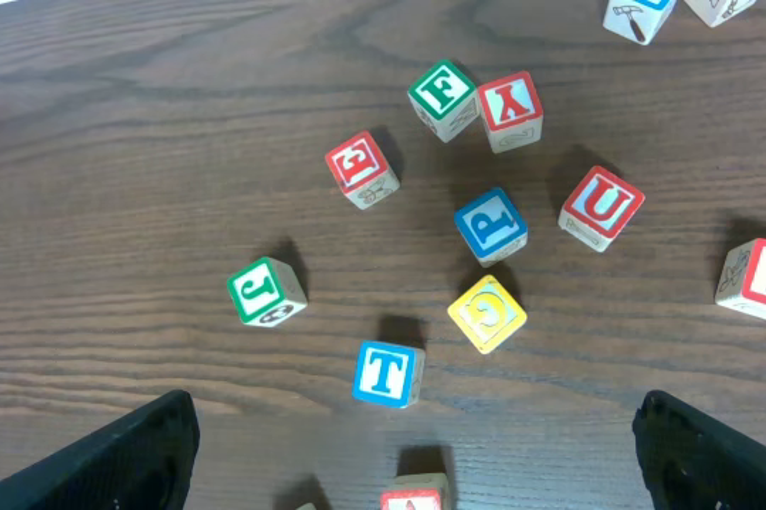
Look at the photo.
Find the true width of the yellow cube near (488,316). 29mm.
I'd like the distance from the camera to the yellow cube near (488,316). 233mm.
